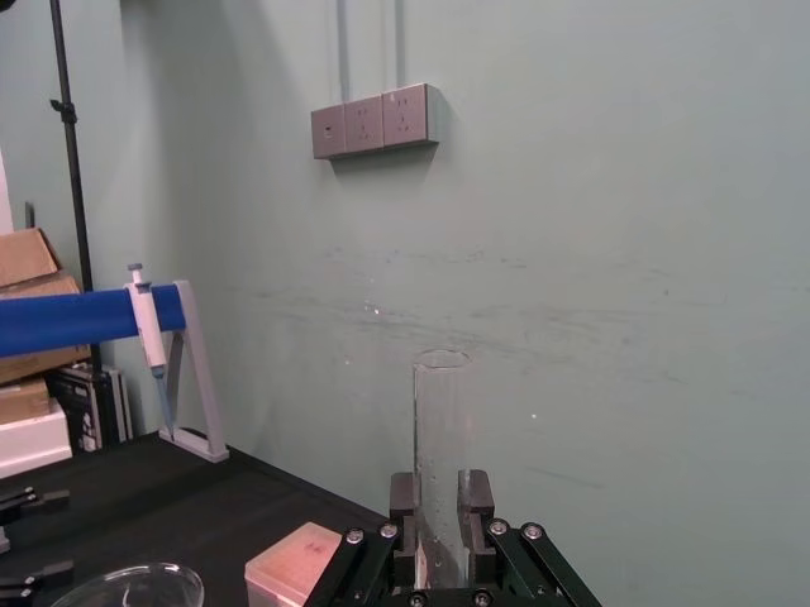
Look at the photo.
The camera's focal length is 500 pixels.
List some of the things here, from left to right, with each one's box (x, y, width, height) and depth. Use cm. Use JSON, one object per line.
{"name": "cardboard box", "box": [0, 378, 49, 47], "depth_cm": 153.9}
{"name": "white box", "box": [0, 398, 72, 80], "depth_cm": 149.2}
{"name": "cardboard box", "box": [0, 228, 61, 59], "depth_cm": 156.7}
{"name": "cardboard box", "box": [0, 272, 90, 112], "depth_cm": 158.2}
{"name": "white box", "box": [0, 152, 13, 83], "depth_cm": 221.3}
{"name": "white pipette", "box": [125, 263, 50, 178], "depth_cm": 68.6}
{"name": "wall power socket", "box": [311, 83, 129, 76], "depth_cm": 80.6}

